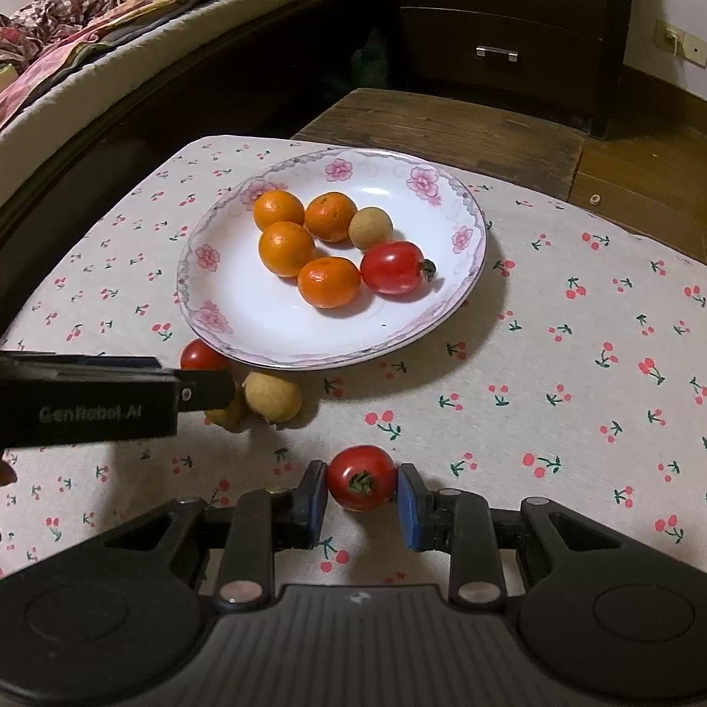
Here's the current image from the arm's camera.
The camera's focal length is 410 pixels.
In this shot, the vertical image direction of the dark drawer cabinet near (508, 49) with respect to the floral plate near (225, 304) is up.
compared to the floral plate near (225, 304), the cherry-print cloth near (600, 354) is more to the right in this shot.
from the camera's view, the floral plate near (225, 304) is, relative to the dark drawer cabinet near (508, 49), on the left.
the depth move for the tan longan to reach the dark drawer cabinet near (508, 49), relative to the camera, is farther
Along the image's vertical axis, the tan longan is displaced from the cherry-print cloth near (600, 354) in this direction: up.
